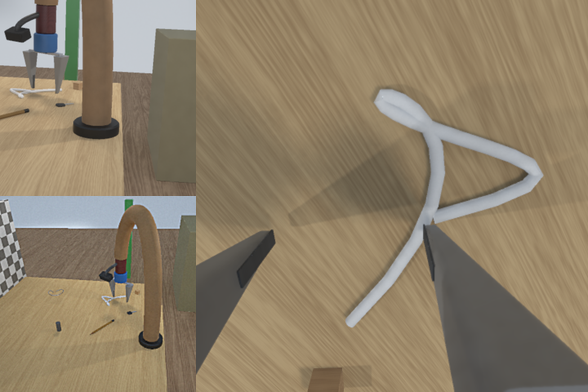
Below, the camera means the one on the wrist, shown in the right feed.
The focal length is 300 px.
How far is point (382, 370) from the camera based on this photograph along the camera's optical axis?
0.659 feet

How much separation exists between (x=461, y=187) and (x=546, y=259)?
0.230 feet

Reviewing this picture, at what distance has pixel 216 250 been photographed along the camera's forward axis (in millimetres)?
166

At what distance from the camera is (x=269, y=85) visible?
0.136 m

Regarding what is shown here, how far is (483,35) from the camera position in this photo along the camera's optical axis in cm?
13.0

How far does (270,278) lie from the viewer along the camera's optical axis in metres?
0.173

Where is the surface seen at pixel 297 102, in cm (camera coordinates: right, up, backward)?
(-4.4, 4.3, -13.9)

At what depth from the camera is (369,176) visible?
15.2 centimetres

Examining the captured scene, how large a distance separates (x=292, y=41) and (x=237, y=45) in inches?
0.95

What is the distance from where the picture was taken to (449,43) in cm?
13.1

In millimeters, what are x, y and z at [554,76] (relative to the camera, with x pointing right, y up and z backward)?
(75, 55, -137)

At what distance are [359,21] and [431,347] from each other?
0.191 m

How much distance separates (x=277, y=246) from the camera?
0.166 m

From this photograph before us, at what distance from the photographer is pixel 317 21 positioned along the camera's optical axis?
0.418 ft

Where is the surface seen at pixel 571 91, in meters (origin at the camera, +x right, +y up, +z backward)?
(0.085, 0.049, -0.139)
